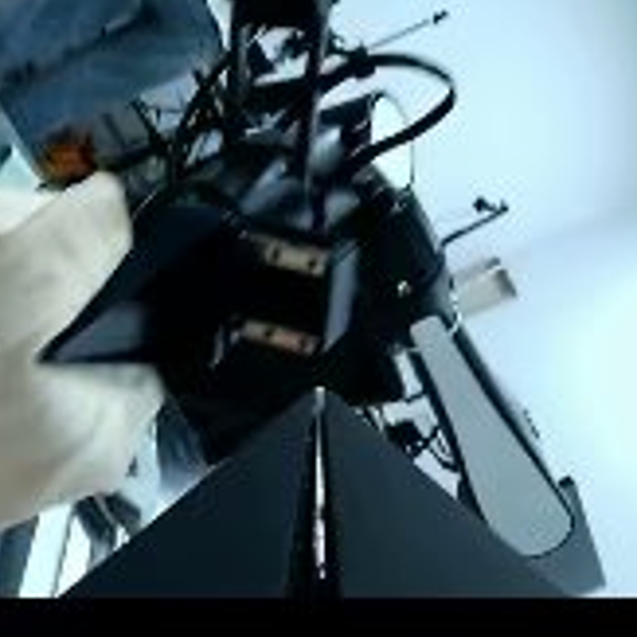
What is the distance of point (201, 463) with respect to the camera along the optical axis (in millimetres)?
1278

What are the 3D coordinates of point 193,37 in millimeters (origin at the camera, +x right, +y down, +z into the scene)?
(-277, -625, 2060)

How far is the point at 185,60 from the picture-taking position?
209.6 centimetres

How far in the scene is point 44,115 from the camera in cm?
210.8

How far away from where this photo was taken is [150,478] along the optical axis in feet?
3.293

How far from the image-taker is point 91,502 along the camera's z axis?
922mm

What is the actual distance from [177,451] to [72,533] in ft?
1.119

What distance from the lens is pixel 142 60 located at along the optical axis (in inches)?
82.02

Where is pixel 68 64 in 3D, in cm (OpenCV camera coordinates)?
(-55.9, -56.9, 207.8)

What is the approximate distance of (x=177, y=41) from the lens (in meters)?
2.073

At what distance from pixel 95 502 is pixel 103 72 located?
1.396 meters

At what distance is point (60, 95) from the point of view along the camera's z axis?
6.870 ft

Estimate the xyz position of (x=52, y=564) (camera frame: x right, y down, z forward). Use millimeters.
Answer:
(-225, 209, 803)

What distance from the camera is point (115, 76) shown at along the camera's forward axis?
2.093 m
